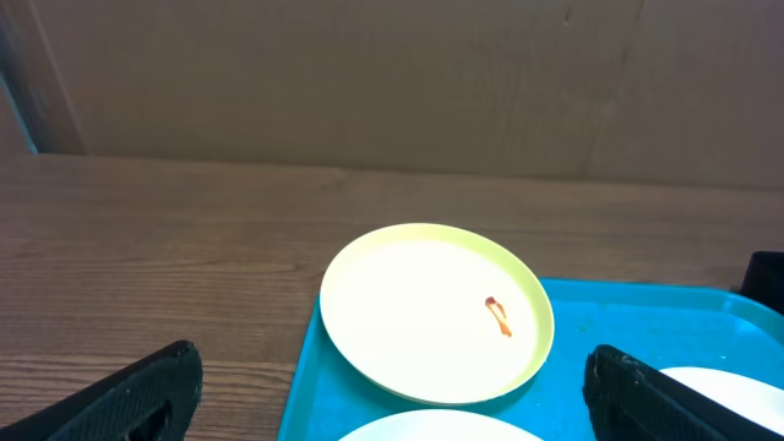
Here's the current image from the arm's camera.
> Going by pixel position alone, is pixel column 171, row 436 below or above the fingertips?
below
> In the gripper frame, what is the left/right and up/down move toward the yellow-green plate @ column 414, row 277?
right: 1.9 cm and down: 13.2 cm
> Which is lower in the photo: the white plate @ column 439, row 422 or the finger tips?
the white plate @ column 439, row 422
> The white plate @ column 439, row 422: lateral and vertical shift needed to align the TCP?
right: 2.8 cm and down: 13.9 cm
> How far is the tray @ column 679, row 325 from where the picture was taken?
34.9 cm
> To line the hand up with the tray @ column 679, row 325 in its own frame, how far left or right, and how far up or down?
right: 25.3 cm and down: 16.4 cm
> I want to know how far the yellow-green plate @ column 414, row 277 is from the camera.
36.1 cm
